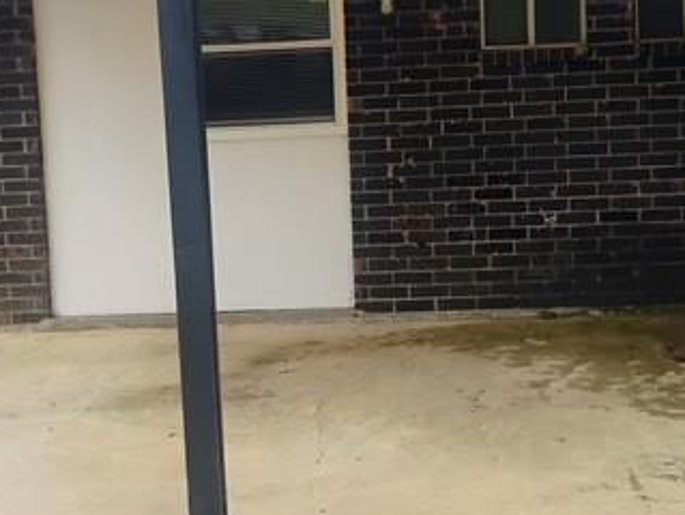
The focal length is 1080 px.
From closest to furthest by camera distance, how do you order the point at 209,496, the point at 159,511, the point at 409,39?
the point at 209,496, the point at 159,511, the point at 409,39

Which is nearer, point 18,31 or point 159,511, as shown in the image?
point 159,511

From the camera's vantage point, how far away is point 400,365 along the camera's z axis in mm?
5680

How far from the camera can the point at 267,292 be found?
6.82 metres

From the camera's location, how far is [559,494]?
3976 millimetres

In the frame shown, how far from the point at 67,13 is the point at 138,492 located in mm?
3478

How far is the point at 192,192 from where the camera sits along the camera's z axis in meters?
3.15

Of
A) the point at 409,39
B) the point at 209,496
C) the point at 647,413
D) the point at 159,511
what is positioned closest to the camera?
the point at 209,496

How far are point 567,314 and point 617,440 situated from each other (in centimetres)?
212

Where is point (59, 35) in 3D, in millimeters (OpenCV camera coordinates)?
(-1746, -1368, 6545)

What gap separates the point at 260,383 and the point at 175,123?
2.58m

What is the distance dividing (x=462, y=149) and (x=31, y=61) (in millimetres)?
2681

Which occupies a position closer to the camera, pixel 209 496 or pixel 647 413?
pixel 209 496

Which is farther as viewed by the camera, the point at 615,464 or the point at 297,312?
the point at 297,312

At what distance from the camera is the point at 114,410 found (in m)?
5.19

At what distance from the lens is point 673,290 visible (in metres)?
6.59

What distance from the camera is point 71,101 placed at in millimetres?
6625

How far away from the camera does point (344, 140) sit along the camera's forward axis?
6.57 metres

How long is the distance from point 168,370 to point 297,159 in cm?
158

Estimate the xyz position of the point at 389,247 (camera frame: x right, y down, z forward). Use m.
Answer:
(0.29, -0.06, 6.62)

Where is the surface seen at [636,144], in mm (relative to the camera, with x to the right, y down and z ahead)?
(1754, -674, 6424)

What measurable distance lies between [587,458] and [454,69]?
2.82m

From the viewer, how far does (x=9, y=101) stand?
6525 mm
